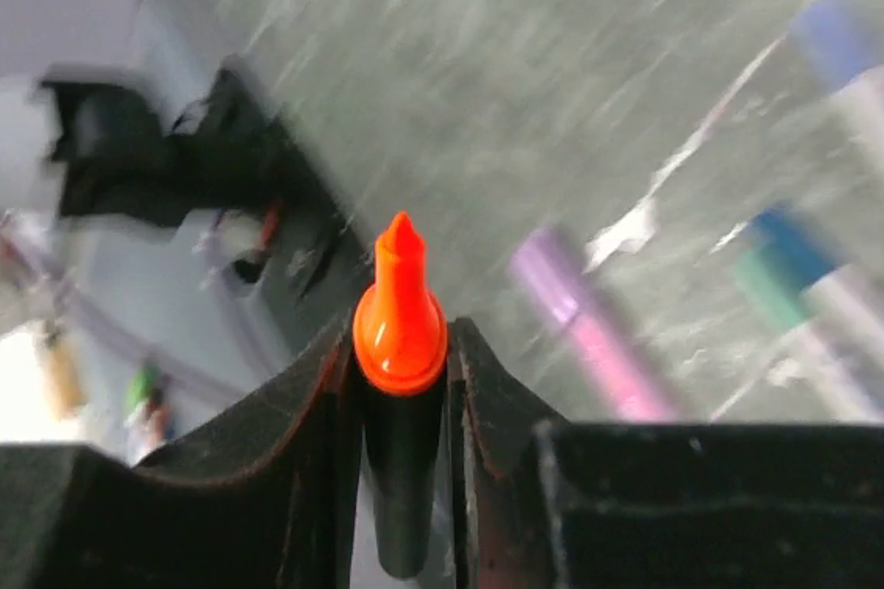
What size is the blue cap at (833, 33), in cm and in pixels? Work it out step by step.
True size ≈ 2.9 cm
Edges: (812, 1), (859, 74)
Size in pixels = √((859 − 812)² + (74 − 1)²) = 87 px
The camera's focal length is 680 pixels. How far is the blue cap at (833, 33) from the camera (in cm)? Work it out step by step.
Distance = focal length × true size / size in pixels = 680 × 2.9 / 87 = 22.7 cm
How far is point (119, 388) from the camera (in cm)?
77.7
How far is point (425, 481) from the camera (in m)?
0.138
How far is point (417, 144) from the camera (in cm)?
37.8
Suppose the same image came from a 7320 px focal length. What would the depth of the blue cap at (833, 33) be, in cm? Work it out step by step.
Distance = focal length × true size / size in pixels = 7320 × 2.9 / 87 = 244.0 cm
